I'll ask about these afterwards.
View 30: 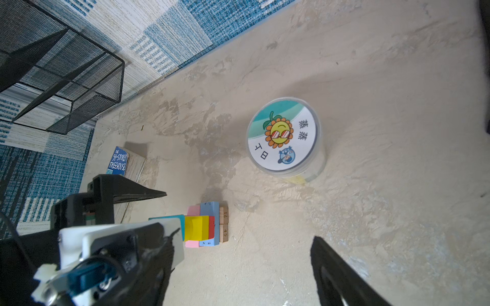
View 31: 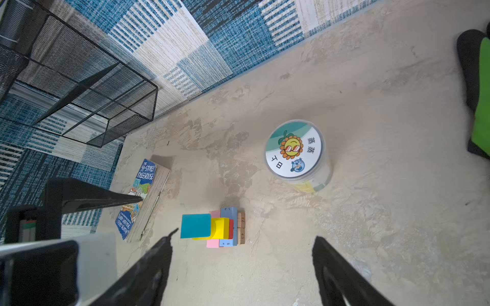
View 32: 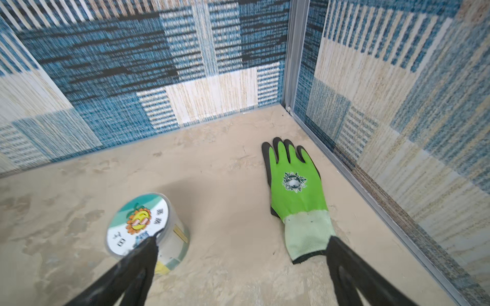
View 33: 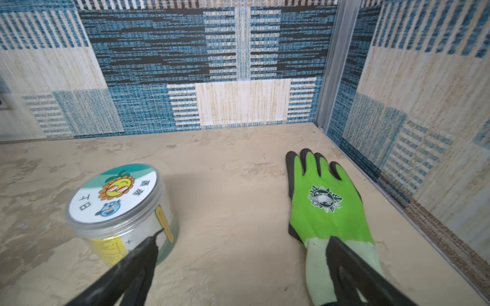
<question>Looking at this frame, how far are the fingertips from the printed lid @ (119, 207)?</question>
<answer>4.9 inches</answer>
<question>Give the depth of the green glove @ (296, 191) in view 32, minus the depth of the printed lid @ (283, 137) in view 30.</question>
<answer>5.3 inches</answer>
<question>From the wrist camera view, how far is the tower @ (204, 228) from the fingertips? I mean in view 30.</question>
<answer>6.5 inches</answer>
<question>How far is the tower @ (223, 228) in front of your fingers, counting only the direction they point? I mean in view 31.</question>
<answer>5.3 inches</answer>
